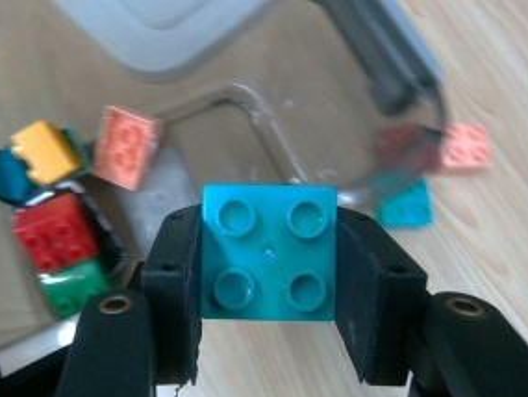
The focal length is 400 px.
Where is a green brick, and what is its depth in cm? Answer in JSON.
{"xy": [76, 282], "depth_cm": 22.3}
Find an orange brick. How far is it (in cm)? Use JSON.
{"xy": [132, 130], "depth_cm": 26.2}
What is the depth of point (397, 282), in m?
0.073
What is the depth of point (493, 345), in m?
0.061
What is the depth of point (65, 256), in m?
0.214
